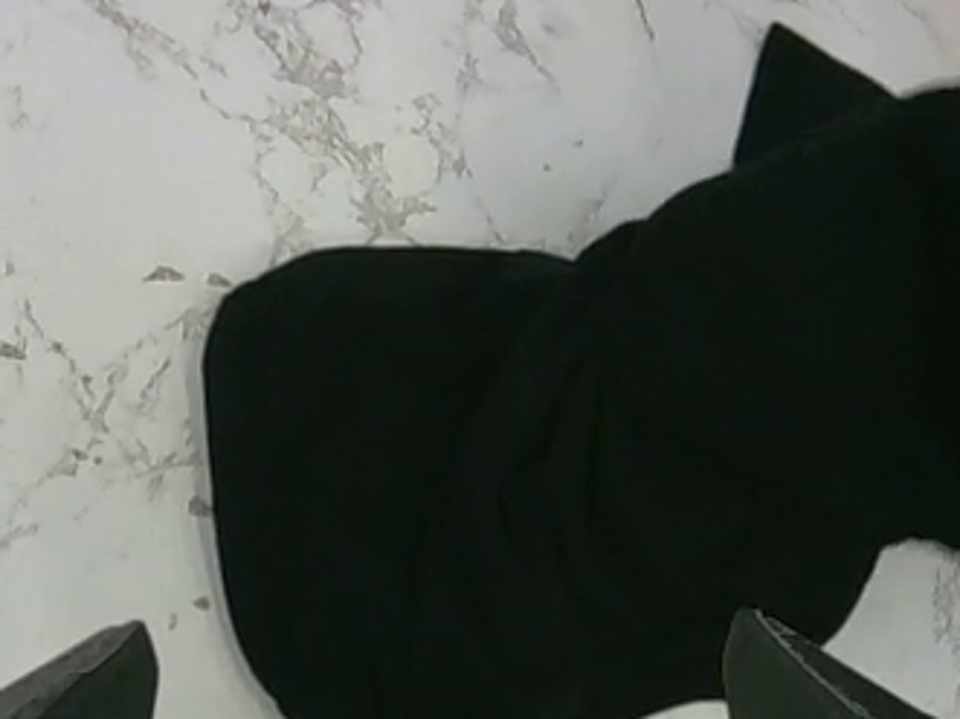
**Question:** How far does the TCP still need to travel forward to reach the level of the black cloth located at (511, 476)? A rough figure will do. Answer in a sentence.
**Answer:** In the pointing direction, the distance still to close between the jaws and the black cloth located at (511, 476) is 7 in.

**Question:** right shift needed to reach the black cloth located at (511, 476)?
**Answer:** Yes

